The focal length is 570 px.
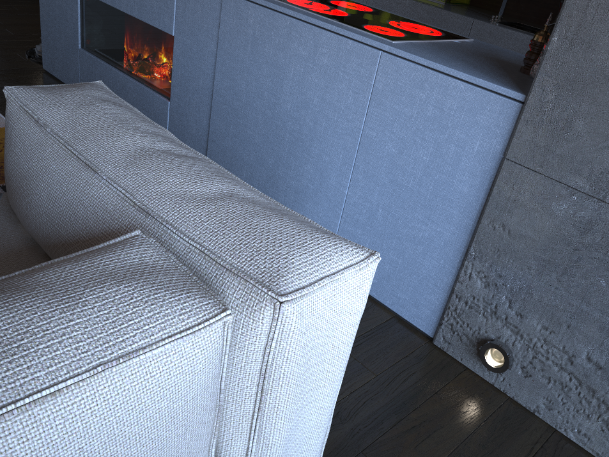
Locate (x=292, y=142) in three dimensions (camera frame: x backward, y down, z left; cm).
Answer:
(-212, -32, 5)

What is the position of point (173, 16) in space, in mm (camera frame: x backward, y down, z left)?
(-2449, -909, 563)

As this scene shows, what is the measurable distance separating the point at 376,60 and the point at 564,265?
0.82 meters

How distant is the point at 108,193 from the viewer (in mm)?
1110

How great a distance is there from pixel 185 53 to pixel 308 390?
6.07ft

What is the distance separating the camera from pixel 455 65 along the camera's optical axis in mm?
1651

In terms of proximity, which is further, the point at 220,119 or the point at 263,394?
the point at 220,119

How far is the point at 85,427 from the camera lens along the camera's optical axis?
684 millimetres

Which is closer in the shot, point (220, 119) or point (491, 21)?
point (220, 119)

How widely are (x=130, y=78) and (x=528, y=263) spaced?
6.97 ft

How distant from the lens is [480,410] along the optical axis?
1.65 metres

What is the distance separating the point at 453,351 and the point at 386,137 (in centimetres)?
72

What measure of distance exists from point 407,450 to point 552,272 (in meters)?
0.61

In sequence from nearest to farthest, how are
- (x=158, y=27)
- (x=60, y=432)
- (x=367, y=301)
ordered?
(x=60, y=432)
(x=367, y=301)
(x=158, y=27)

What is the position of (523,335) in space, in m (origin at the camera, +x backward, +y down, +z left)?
(-1.63, 0.31, -0.63)

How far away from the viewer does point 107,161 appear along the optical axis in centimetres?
117

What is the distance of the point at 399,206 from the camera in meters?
1.84

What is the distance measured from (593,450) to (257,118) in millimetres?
1579

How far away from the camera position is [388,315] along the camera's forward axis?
6.45ft

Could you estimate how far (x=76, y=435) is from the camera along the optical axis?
0.68 metres

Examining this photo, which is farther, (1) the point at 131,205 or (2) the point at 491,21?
(2) the point at 491,21

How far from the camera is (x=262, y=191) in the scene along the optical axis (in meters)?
2.31

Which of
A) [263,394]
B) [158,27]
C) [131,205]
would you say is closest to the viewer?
[263,394]
